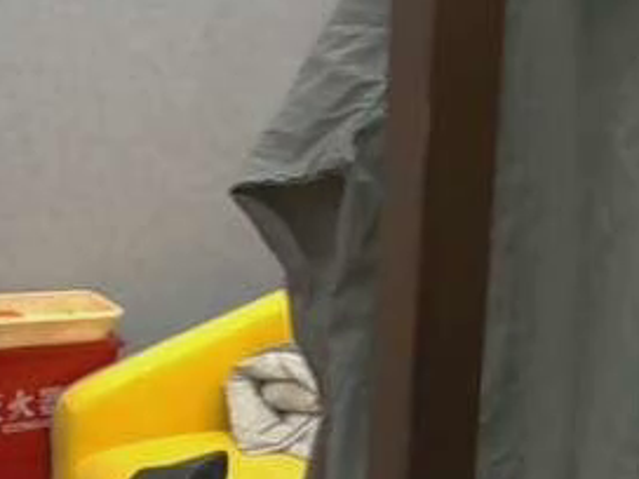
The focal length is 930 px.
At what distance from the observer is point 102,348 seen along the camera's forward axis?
67.33 inches

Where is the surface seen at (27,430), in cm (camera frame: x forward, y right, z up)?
(164.5, -50.5, -33.4)

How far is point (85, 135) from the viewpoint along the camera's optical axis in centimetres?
184.9

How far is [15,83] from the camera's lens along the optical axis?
5.786ft

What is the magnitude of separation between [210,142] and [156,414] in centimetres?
62.3

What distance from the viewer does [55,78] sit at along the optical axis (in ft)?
5.917

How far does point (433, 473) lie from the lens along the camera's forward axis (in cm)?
34.0

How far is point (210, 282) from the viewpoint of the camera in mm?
2023

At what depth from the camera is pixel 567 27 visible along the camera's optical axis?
0.383m

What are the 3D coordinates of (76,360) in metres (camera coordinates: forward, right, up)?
(1.683, -0.429, -0.216)

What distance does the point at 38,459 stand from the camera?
1.651 metres

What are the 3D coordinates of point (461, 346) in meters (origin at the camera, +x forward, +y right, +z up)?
(0.345, 0.054, -0.040)

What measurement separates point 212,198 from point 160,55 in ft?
1.031

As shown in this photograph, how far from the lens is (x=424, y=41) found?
1.004 feet
